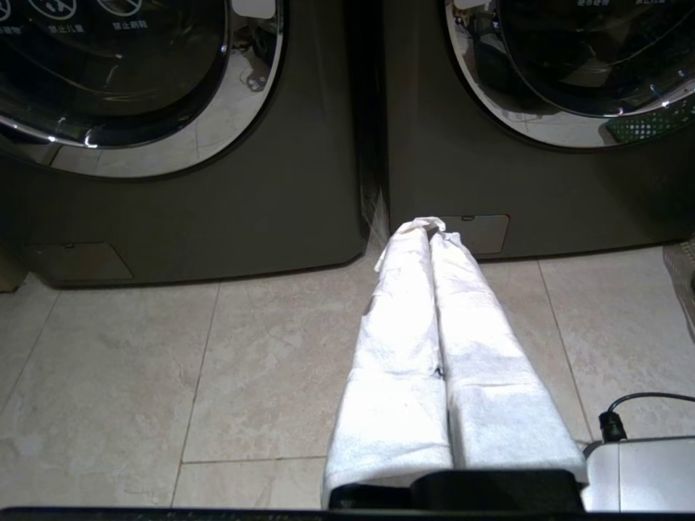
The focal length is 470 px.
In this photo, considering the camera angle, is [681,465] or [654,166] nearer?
[681,465]

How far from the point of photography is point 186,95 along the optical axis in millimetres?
689

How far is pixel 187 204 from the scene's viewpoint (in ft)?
2.753

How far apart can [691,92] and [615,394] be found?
0.500 m

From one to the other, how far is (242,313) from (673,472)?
29.75 inches

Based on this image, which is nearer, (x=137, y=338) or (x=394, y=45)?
(x=394, y=45)

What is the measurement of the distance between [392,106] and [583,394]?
583 millimetres

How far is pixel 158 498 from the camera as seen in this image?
758mm

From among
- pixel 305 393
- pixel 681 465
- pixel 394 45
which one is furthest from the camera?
pixel 305 393

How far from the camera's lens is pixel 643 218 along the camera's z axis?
2.916 feet

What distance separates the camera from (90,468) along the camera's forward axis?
2.637ft

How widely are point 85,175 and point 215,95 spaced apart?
10.65 inches

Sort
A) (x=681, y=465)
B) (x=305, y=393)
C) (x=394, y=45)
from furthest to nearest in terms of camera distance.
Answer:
(x=305, y=393) → (x=394, y=45) → (x=681, y=465)

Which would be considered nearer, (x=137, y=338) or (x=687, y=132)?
(x=687, y=132)

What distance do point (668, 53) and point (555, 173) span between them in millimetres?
232

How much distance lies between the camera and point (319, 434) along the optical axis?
79.3cm

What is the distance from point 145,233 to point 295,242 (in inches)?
10.70

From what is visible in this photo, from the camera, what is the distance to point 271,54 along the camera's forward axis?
2.080 ft

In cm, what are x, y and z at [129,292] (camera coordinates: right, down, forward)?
(-46.0, 6.8, 103.3)

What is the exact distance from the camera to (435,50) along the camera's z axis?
24.60 inches

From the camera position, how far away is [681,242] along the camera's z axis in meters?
0.960

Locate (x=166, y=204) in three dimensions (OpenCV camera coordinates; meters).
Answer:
(-0.310, -0.097, 0.838)

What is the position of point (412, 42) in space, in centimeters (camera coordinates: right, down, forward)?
(8.7, -29.1, 62.4)
